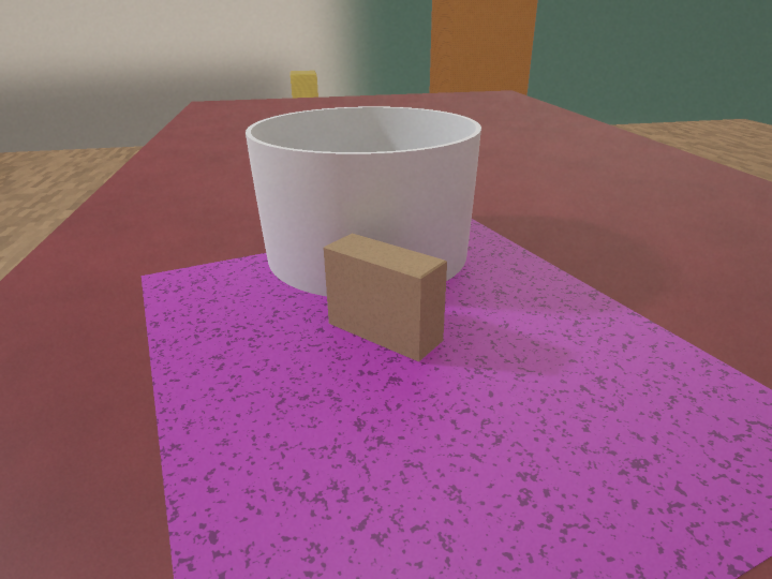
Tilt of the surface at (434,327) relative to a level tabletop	90 degrees
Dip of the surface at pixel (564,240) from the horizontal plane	0 degrees
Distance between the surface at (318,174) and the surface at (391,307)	3.2 inches
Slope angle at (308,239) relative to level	87 degrees
